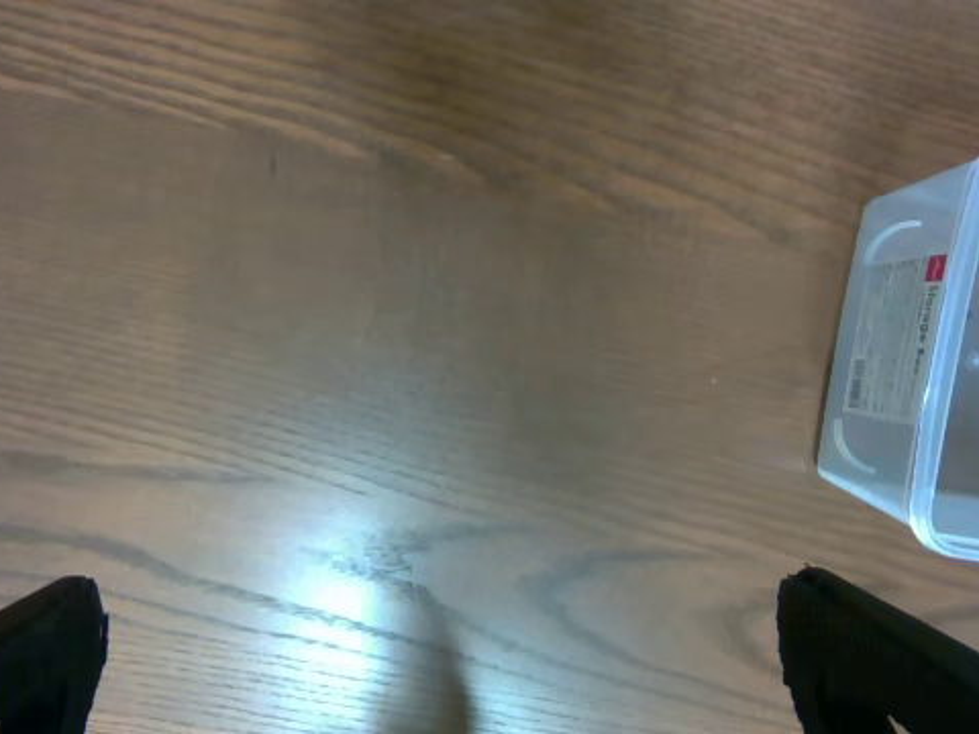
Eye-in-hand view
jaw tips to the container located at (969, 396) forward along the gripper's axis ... 0.268 m.
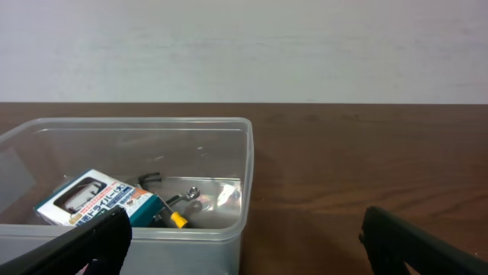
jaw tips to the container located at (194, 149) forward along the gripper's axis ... 0.248 m.
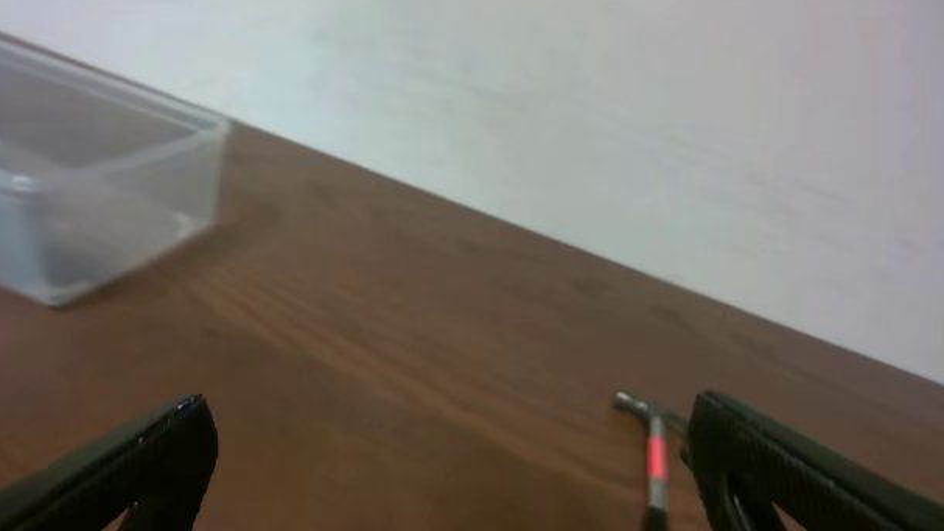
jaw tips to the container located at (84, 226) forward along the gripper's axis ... 0.224 m.
